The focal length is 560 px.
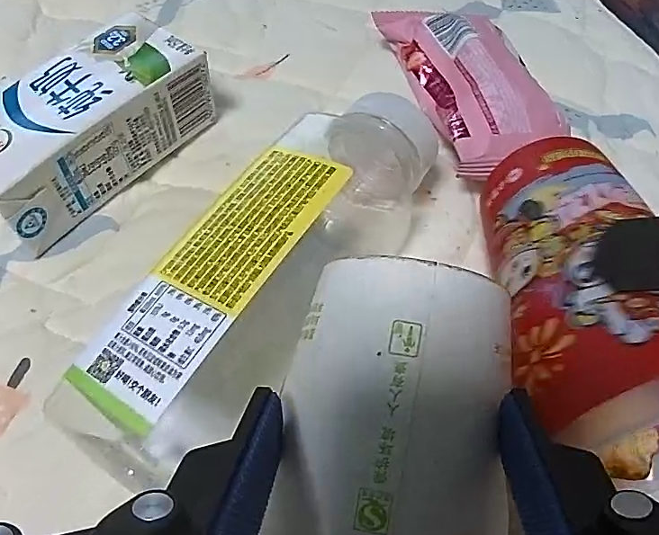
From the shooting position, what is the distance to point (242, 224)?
0.157 m

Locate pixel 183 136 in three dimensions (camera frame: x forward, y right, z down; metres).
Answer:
(0.238, -0.066, -0.058)

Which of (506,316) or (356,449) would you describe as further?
(506,316)

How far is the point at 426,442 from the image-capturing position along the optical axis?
105 millimetres

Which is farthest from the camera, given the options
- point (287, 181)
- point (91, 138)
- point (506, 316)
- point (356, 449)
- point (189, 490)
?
point (91, 138)

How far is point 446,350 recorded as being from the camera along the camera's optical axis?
0.374 ft

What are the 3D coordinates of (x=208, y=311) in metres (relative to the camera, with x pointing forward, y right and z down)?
(0.140, -0.031, 0.011)

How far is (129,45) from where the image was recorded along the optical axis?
0.726ft

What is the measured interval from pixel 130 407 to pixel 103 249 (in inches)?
4.22

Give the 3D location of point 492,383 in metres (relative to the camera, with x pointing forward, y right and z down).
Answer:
(0.116, 0.036, 0.026)

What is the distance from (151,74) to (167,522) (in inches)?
7.29

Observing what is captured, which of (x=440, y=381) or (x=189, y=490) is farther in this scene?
(x=440, y=381)

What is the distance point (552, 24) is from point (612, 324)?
0.852 ft

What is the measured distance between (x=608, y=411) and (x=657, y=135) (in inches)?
8.33

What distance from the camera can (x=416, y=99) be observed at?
0.863 ft

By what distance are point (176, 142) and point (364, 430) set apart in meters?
0.175

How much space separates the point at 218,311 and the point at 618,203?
0.122 m

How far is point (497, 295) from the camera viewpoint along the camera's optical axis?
0.128m

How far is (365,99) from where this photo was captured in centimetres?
20.3

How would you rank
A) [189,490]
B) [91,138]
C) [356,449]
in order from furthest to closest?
[91,138] → [356,449] → [189,490]

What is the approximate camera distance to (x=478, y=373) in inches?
4.53

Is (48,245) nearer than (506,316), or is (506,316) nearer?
(506,316)

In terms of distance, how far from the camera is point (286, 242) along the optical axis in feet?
0.497
